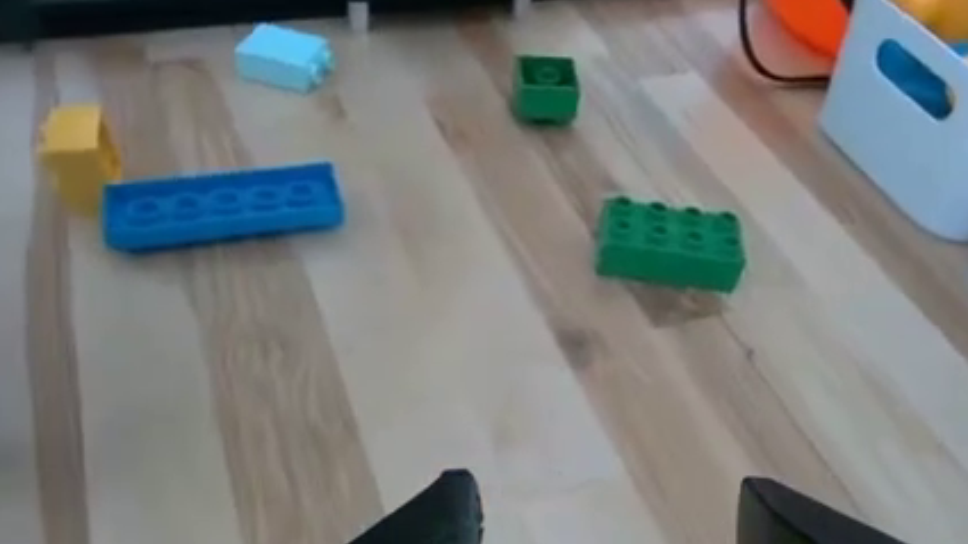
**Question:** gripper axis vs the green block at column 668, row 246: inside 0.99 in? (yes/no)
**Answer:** No.

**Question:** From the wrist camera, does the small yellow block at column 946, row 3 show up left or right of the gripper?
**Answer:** Right, judging by the image.

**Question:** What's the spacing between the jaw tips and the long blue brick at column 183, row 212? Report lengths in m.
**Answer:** It's 0.273 m.

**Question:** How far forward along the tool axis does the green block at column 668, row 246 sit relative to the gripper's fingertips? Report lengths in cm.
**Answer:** Estimated 23.1 cm.

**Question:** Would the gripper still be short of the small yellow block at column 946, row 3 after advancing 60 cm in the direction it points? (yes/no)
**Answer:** No.

